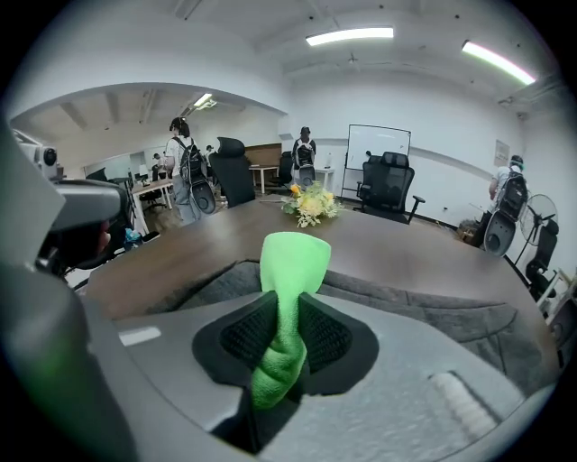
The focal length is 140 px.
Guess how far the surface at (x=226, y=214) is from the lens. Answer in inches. About 18.7 inches from the camera.
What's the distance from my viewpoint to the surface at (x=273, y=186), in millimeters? Around 3675 millimeters.
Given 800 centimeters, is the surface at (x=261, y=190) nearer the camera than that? Yes
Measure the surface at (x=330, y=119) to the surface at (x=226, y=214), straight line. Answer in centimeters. I get 328.7 centimeters.
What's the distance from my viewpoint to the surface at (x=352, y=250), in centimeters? Depth: 29.3 centimeters.
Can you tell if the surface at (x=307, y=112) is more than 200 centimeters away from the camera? Yes
